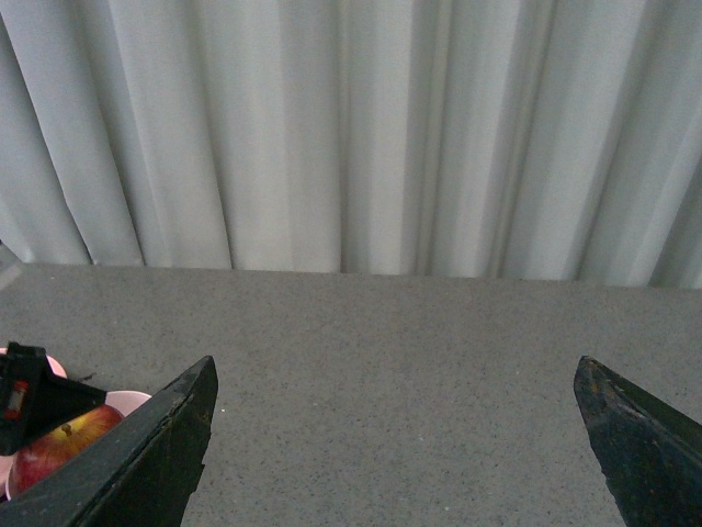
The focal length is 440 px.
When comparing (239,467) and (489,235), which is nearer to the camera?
(239,467)

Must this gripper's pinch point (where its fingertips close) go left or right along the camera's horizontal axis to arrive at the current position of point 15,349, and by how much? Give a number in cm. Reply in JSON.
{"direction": "left", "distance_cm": 24.1}

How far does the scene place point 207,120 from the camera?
1.911ft

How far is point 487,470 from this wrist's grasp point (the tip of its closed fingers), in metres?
0.36

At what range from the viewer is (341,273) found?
0.67 metres

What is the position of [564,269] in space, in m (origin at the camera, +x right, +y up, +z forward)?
(0.333, -0.001, 0.681)

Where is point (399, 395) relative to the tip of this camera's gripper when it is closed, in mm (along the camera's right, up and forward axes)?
(44, -114, 369)

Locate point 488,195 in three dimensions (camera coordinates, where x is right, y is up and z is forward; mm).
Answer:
(196, 104, 623)

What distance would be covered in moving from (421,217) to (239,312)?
30.3 cm

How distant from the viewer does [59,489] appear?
0.204 feet

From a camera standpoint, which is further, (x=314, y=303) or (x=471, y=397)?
(x=314, y=303)

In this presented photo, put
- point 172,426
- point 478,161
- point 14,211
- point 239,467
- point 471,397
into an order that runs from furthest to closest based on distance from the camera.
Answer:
point 14,211
point 478,161
point 471,397
point 239,467
point 172,426

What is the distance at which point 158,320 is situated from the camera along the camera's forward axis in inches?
22.77

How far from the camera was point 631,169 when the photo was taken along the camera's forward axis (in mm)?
610

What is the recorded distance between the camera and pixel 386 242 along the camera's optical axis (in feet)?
2.18

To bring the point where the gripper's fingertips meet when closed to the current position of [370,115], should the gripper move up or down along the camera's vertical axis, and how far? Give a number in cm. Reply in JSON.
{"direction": "up", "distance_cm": 22.5}

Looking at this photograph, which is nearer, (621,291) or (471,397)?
(471,397)

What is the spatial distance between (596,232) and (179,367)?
632mm

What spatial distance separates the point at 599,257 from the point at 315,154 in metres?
0.47

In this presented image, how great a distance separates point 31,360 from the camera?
29.3cm

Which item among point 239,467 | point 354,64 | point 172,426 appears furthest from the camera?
point 354,64

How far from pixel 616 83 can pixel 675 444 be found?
58.7cm

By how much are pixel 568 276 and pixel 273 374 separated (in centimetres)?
48.7

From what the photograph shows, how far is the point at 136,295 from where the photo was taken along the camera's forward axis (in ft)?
2.05

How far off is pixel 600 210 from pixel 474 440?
0.44 m

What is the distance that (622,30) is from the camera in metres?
0.50

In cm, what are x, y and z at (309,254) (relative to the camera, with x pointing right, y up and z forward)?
(-6.4, 2.2, 67.2)
